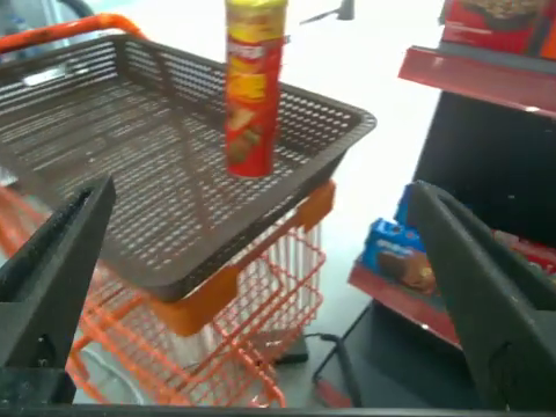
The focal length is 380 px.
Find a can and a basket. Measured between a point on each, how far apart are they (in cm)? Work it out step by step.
Can: at (255, 87), depth ≈ 39.8 cm
Basket: at (93, 151), depth ≈ 54.9 cm
Gap in the image plane ≈ 22.8 cm
Depth gap = 54.9 - 39.8 = 15.1 cm
Straight-line distance = √(gap in the image plane² + depth gap²) = √(22.8² + 15.1²) = 27.3 cm
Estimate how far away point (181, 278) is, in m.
0.325
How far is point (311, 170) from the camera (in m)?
0.396
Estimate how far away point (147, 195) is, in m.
0.481
